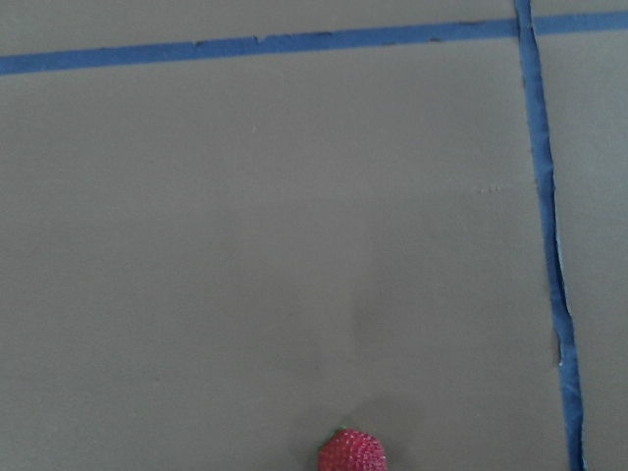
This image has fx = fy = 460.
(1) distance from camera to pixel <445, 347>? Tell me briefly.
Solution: About 22.3 cm from the camera.
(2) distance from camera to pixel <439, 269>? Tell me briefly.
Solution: About 22.6 cm from the camera.
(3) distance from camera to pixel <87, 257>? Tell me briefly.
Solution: About 22.2 cm from the camera.
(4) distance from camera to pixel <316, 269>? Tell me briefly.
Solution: About 22.4 cm from the camera.
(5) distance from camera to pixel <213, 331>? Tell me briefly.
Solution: About 22.1 cm from the camera.
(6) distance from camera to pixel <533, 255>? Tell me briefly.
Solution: About 22.7 cm from the camera.
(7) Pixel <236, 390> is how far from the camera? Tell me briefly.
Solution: Its depth is about 22.0 cm.
